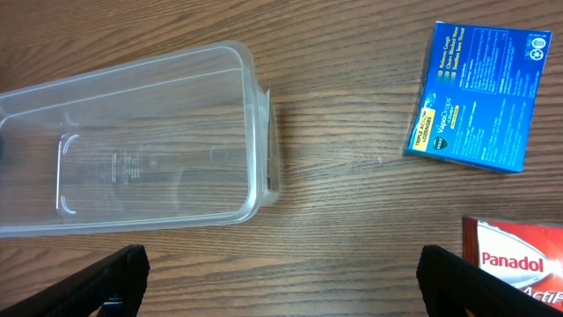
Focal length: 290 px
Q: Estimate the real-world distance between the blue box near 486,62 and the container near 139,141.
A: 14.0 inches.
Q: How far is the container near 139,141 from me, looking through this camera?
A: 13.4 inches.
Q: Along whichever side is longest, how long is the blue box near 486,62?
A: 4.5 inches.
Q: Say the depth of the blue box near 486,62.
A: 8.9 inches.
